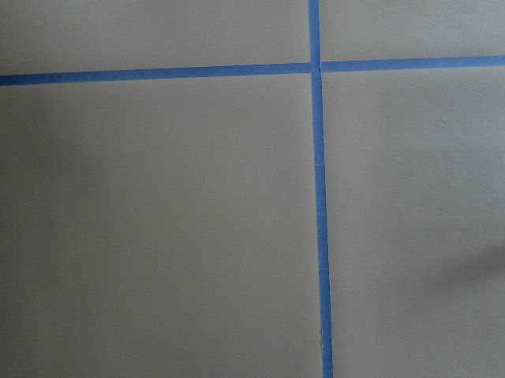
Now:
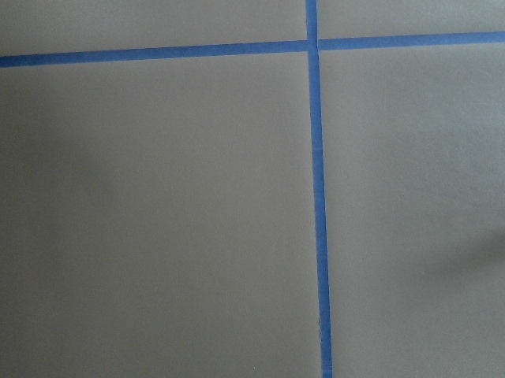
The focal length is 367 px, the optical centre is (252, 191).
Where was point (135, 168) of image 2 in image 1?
[145, 182]
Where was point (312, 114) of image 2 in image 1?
[315, 132]
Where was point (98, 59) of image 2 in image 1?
[112, 78]
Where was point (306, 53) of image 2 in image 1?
[309, 74]
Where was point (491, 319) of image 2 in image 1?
[486, 330]
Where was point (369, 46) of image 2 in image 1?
[369, 68]
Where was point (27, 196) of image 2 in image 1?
[41, 207]
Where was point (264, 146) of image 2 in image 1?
[269, 162]
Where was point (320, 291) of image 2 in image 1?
[322, 302]
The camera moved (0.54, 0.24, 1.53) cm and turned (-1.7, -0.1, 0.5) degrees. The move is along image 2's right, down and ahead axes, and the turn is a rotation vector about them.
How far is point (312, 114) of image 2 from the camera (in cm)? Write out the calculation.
In image 1: (315, 132)
Lens distortion: small
With the camera's turn undone = (315, 132) rotated by (1.7, 0.1, -0.5) degrees = (315, 120)
Disparity in y = 120 - 114 = 6 px, too small to triangulate
Estimated depth ~ 33.0 cm
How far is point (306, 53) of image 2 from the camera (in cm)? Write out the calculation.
In image 1: (309, 74)
Lens distortion: small
With the camera's turn undone = (309, 74) rotated by (1.7, 0.1, -0.5) degrees = (309, 61)
Disparity in y = 61 - 53 = 8 px, too small to triangulate
Estimated depth ~ 32.7 cm
